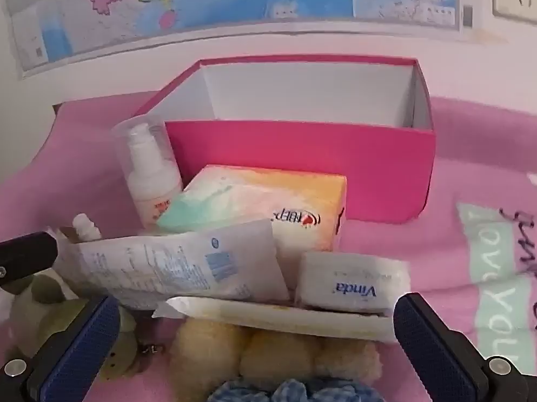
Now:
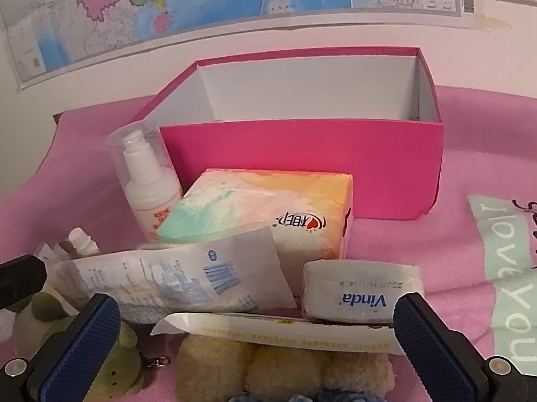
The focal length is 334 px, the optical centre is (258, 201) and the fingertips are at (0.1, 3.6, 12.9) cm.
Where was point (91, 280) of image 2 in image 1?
[93, 263]
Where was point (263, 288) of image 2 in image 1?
[259, 279]
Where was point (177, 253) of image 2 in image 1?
[180, 240]
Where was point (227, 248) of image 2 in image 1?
[228, 237]
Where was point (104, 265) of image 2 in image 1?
[108, 249]
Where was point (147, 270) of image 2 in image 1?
[151, 256]
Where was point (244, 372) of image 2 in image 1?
[238, 357]
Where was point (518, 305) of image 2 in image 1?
[501, 307]
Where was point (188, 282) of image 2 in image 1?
[189, 268]
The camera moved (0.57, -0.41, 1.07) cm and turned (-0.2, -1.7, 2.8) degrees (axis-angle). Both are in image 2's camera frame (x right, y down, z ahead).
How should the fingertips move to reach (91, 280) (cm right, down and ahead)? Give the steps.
In image 1: (93, 263)
Lens distortion: too large to triangulate
Depth by eye ≈ 16.5 cm
Right of the camera ≈ -9.3 cm
Down from the camera ≈ 4.4 cm
From the fingertips = (right, down, depth) − fingertips = (-9.3, 4.4, 16.5) − (0.1, 3.6, 12.9) = (-9.4, 0.8, 3.6) cm
Between the fingers? no
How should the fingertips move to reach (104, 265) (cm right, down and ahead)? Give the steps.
In image 1: (108, 249)
Lens distortion: too large to triangulate
Depth by eye ≈ 16.2 cm
Right of the camera ≈ -8.2 cm
Down from the camera ≈ 3.4 cm
From the fingertips = (right, down, depth) − fingertips = (-8.2, 3.4, 16.2) − (0.1, 3.6, 12.9) = (-8.3, -0.2, 3.3) cm
Between the fingers? no
